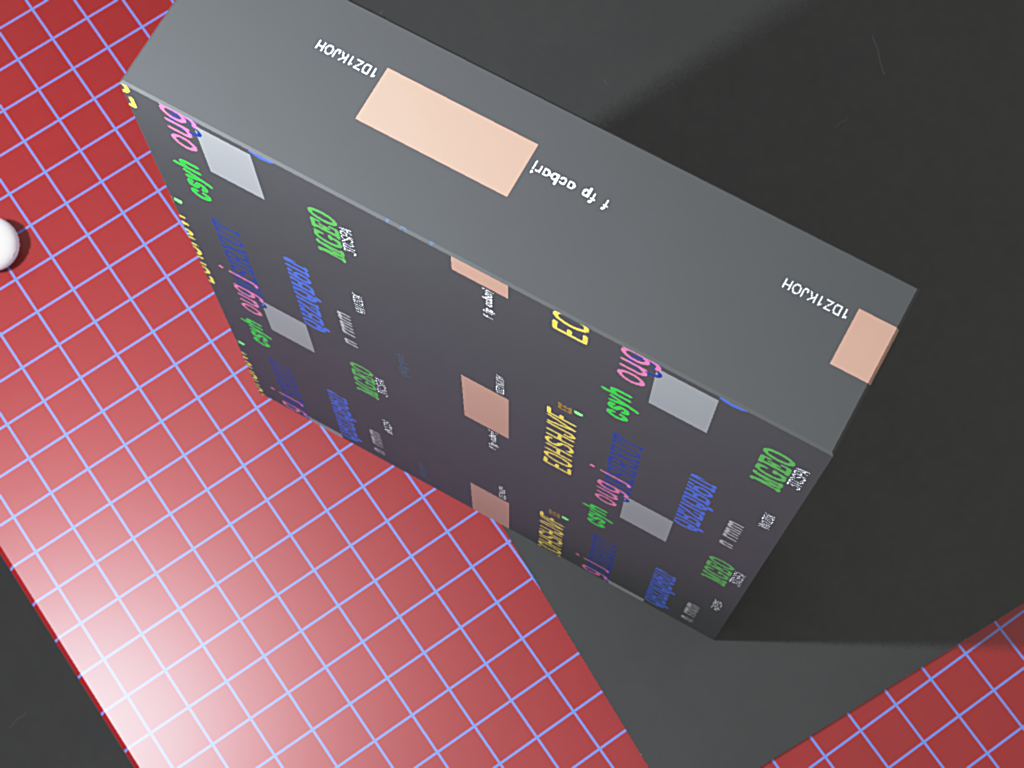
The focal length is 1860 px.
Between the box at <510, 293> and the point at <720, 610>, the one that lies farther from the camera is the point at <720, 610>.
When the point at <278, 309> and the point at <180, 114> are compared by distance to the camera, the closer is the point at <180, 114>.
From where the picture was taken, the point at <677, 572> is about 683 millimetres away.
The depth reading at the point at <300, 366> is 703 millimetres.
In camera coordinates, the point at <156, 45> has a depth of 509 millimetres.
